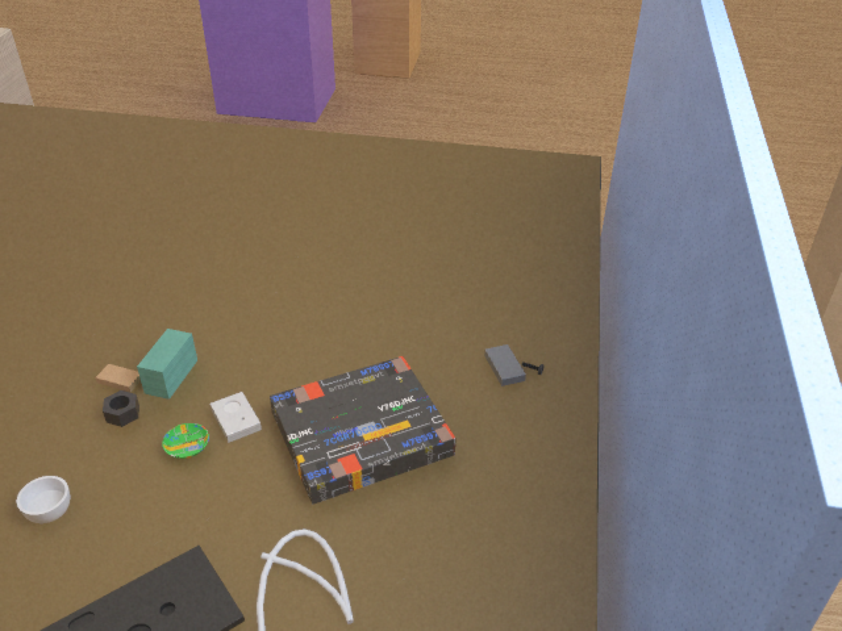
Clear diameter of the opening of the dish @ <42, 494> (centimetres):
4.7cm
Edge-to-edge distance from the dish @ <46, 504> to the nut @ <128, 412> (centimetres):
10.3cm
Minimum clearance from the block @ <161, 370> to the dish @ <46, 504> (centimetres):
16.2cm
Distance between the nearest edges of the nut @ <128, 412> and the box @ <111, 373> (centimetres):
1.6cm
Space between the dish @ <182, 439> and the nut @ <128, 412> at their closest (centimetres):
5.6cm
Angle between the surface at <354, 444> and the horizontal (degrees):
0 deg
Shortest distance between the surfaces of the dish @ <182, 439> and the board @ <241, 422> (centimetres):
1.8cm
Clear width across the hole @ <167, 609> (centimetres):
1.5cm
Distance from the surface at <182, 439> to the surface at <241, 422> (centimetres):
7.2cm
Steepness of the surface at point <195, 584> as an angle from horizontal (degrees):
0 deg
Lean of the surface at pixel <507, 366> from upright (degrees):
90 deg
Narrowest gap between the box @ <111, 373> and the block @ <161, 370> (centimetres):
1.6cm
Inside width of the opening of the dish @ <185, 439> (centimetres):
5.1cm
